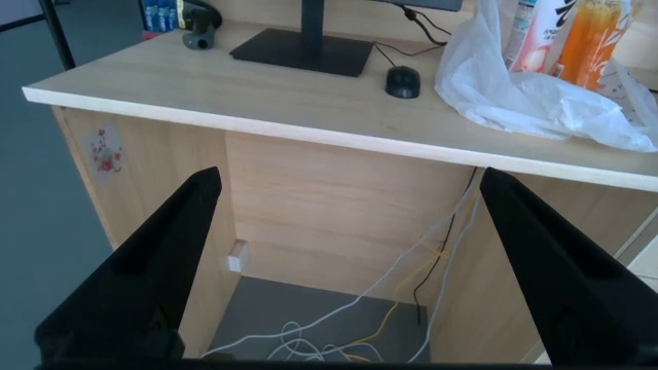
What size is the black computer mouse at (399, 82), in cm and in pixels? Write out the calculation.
Real span ≈ 5.1 cm
Opposite edges: (386, 82), (419, 82)
Apparent span = 419 - 386 = 33 px
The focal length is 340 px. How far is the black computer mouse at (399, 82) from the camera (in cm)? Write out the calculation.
Depth = focal length × real span / apparent span = 340 × 5.1 / 33 = 52.5 cm
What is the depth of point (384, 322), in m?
1.268
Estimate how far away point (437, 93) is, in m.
0.532
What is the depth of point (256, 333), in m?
1.213
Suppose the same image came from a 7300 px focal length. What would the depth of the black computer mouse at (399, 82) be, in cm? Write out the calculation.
Depth = focal length × real span / apparent span = 7300 × 5.1 / 33 = 1128.2 cm
